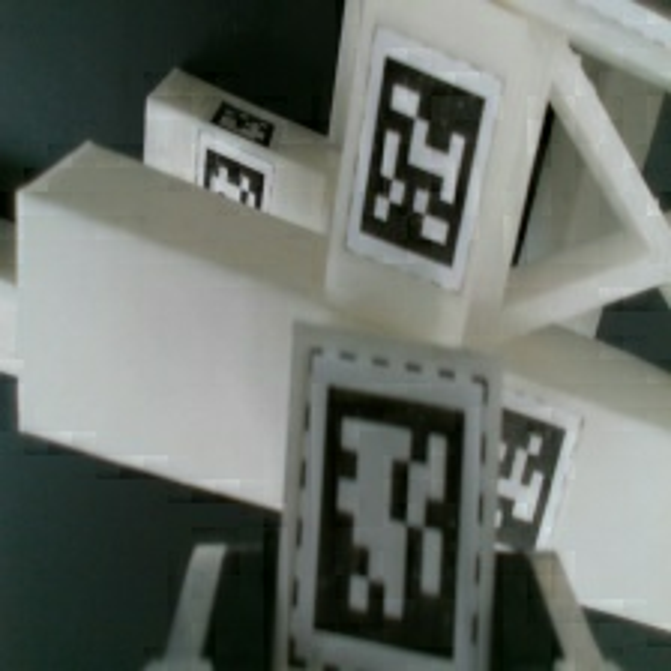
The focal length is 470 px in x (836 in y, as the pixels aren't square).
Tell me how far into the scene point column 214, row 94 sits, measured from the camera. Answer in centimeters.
Approximately 17.9 cm
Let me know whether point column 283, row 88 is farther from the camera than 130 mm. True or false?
True
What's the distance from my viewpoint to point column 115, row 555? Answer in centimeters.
Approximately 22.8 cm
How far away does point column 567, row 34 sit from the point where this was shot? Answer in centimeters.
Approximately 9.6 cm
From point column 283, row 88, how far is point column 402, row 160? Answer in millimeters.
Approximately 101 mm
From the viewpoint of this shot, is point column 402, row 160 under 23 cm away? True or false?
True
